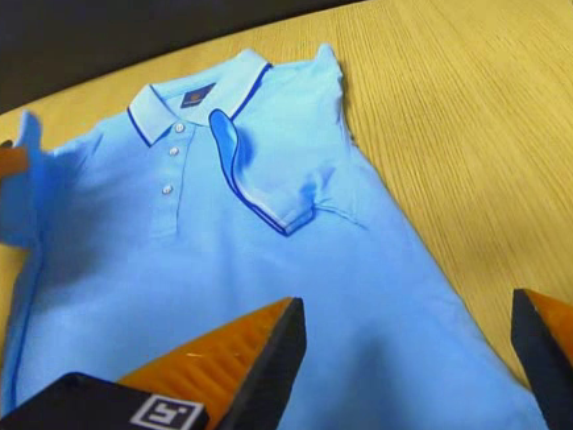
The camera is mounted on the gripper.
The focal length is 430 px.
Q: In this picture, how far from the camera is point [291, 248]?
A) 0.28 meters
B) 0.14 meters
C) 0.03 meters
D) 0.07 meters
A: A
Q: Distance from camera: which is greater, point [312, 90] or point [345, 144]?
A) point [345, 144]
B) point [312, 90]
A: B
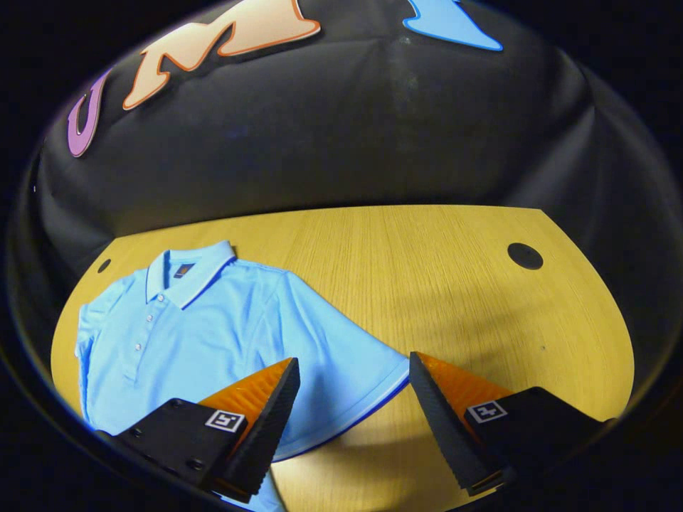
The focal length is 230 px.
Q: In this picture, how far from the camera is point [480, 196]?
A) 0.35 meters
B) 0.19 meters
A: A
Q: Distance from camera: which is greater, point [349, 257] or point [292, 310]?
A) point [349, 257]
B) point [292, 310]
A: A
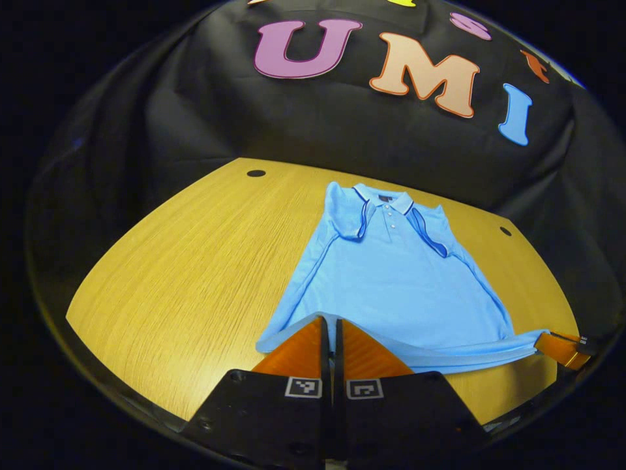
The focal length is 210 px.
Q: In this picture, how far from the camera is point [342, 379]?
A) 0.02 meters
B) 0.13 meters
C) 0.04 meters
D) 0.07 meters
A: D
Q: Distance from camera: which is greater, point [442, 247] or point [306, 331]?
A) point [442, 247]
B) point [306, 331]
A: A
